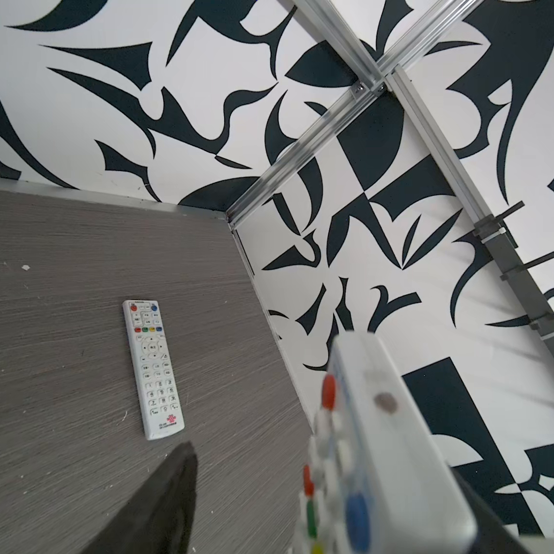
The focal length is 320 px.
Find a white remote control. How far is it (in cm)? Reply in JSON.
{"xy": [160, 406], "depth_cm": 42.8}
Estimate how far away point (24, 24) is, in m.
0.329
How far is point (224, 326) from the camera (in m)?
0.606
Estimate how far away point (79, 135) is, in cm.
45.6
